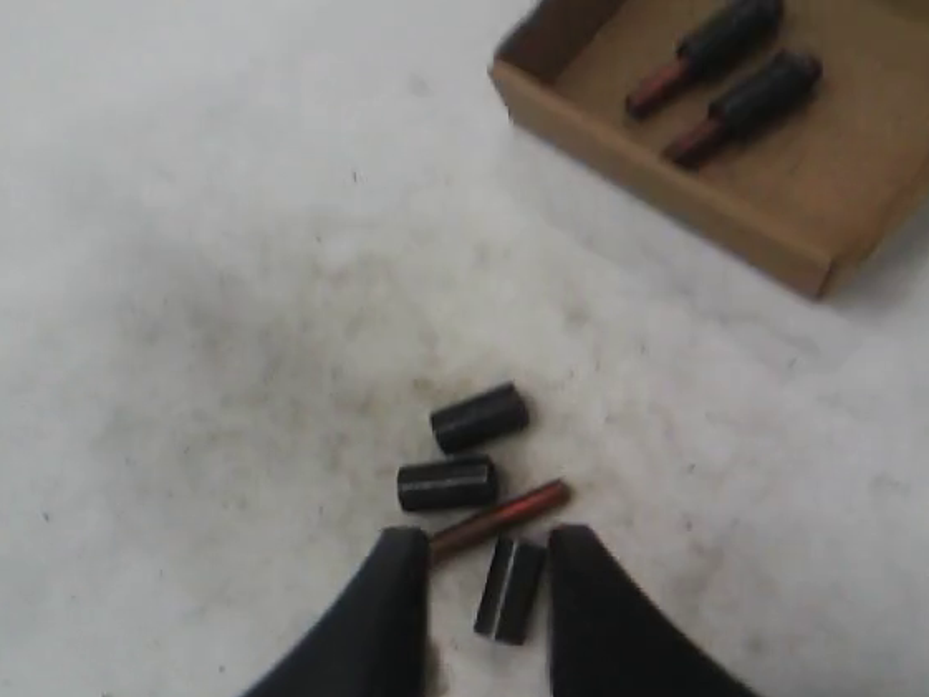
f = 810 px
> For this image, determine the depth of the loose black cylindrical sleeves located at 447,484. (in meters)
0.288 m
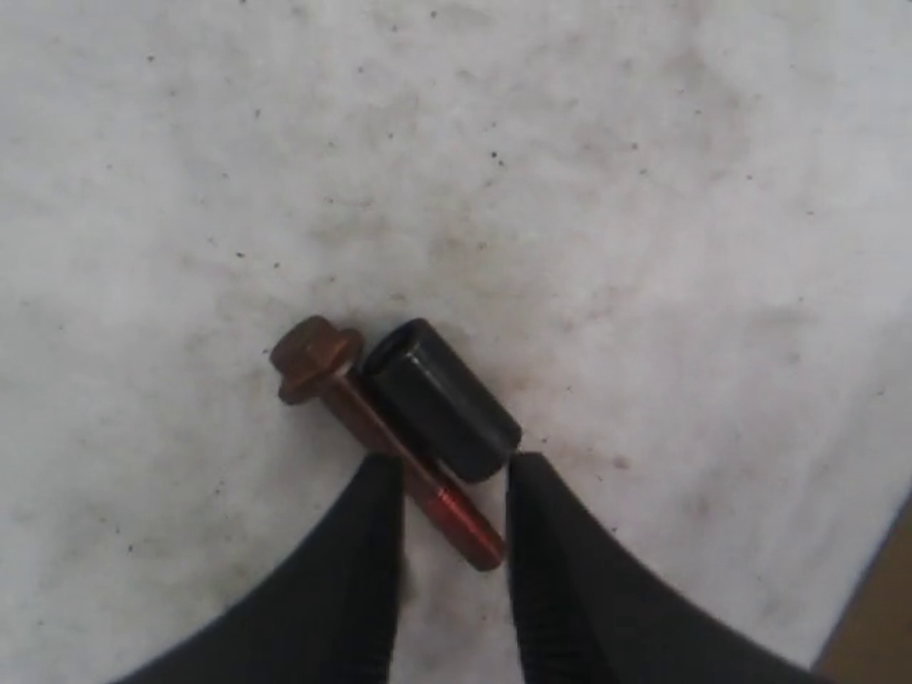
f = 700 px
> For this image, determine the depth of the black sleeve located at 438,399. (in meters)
0.139 m
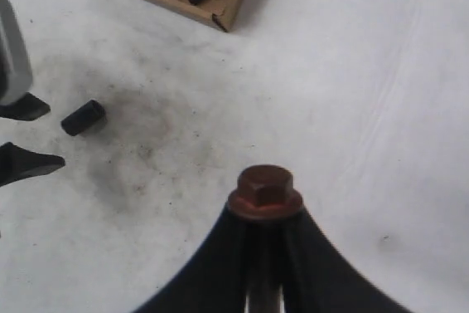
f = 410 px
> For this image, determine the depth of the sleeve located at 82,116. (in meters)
0.358 m
